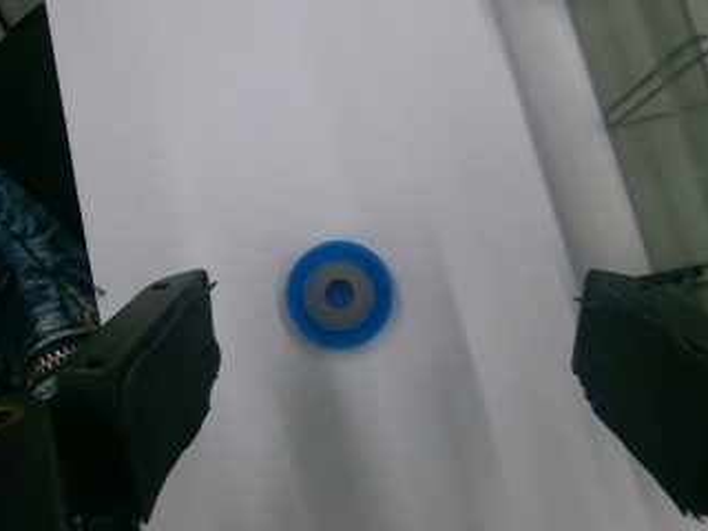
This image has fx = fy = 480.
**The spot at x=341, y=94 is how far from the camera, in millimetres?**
144

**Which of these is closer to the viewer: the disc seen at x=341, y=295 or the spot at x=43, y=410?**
spot at x=43, y=410

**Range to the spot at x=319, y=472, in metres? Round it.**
0.13

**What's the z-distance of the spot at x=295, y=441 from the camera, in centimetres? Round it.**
13

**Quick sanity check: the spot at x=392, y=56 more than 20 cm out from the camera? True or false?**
False

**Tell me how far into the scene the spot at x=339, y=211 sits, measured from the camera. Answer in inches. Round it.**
6

